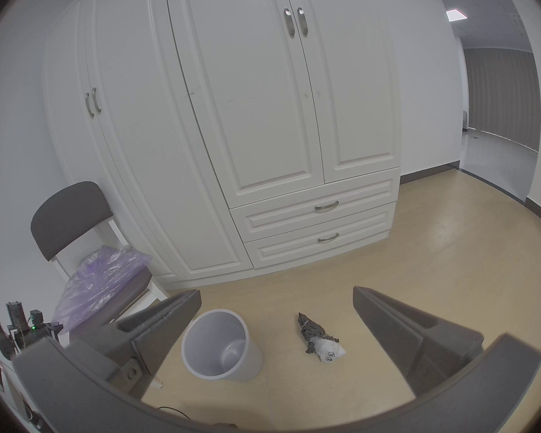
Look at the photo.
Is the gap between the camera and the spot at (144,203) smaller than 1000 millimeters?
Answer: yes
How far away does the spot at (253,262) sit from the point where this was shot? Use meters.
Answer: 0.83 meters
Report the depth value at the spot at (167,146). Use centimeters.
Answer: 50 centimeters
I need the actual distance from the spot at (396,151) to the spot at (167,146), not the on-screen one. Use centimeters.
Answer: 93 centimeters
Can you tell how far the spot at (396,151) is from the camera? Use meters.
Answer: 0.59 meters
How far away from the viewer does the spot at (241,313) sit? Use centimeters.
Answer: 73 centimeters
